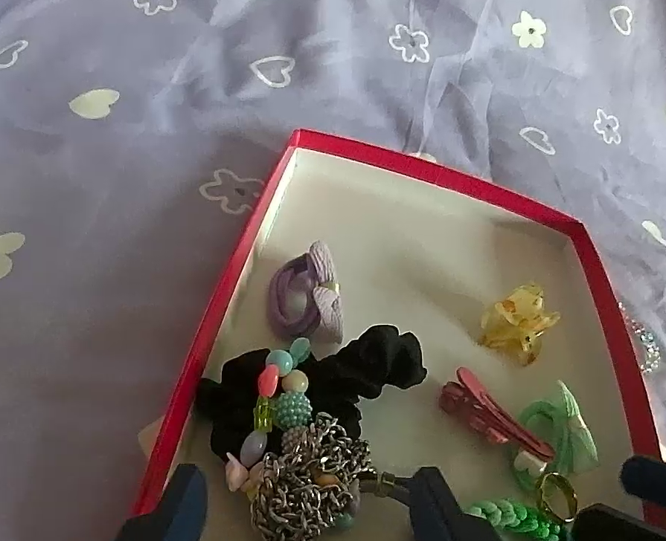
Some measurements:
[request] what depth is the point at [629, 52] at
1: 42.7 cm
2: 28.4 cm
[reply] 1: 42.7 cm
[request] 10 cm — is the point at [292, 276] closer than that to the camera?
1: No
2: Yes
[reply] 1: No
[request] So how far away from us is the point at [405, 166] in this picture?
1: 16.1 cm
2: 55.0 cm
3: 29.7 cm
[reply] 3: 29.7 cm
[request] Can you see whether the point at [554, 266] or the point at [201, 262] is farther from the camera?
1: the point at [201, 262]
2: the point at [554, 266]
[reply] 2: the point at [554, 266]
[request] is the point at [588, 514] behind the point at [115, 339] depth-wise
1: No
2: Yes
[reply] 1: No
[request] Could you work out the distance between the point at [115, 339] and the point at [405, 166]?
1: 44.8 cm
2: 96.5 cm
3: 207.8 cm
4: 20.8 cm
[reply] 4: 20.8 cm
